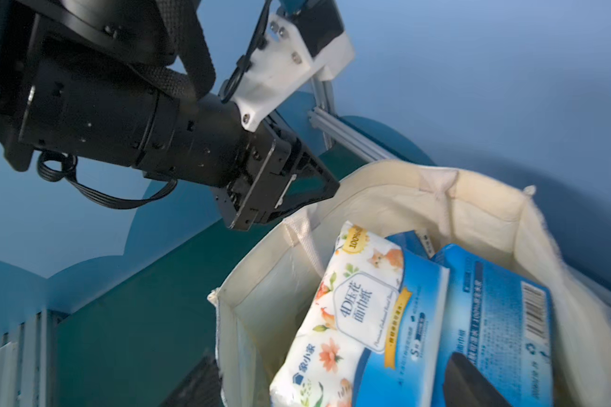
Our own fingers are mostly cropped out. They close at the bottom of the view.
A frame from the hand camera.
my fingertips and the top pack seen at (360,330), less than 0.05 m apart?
Nope
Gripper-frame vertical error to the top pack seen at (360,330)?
0.077 m down
